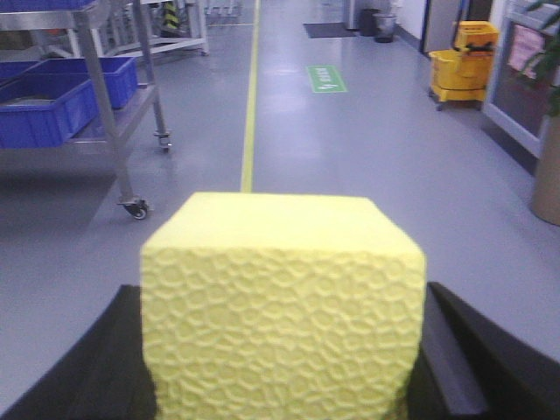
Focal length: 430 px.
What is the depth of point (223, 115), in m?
2.949
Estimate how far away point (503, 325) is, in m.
1.374
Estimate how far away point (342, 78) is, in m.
3.545
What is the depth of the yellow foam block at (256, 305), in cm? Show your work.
True size ~ 5.6 cm
Opposite edges: (142, 305), (423, 305)
Size in the image = 423 - 142 = 281 px
Depth = focal length * true size / size in the image = 430 * 5.6 / 281 = 8.6 cm
